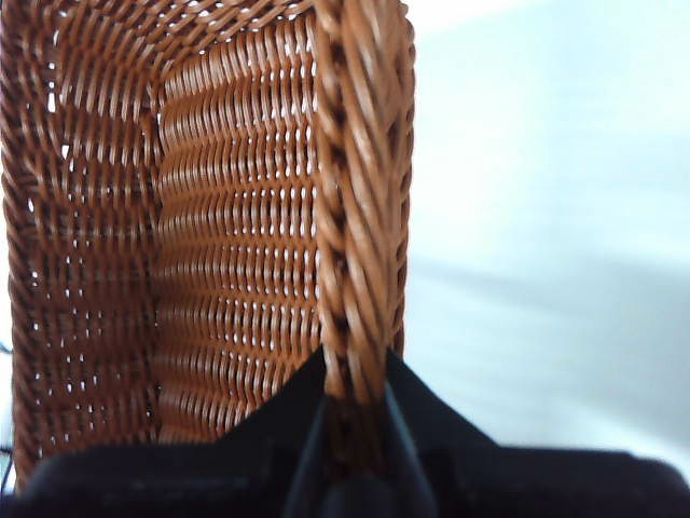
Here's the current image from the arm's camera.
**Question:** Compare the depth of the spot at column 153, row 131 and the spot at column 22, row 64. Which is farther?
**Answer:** In terms of distance to the camera, between the spot at column 153, row 131 and the spot at column 22, row 64 the larger belongs to the spot at column 153, row 131.

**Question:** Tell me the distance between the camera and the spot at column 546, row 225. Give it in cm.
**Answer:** The picture puts the spot at column 546, row 225 at a depth of 24.5 centimeters.

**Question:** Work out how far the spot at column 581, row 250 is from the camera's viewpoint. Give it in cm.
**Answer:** Looking through the camera, the spot at column 581, row 250 is about 23.3 centimeters away.

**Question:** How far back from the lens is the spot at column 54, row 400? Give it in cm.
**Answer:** Measured from the camera, the spot at column 54, row 400 is 21.7 centimeters away.

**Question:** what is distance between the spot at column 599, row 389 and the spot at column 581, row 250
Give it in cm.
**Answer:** distance from the spot at column 599, row 389 to the spot at column 581, row 250 is roughly 6.4 centimeters

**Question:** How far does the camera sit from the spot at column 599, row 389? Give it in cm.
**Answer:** From the viewpoint of this photo, the spot at column 599, row 389 is 22.2 centimeters away.

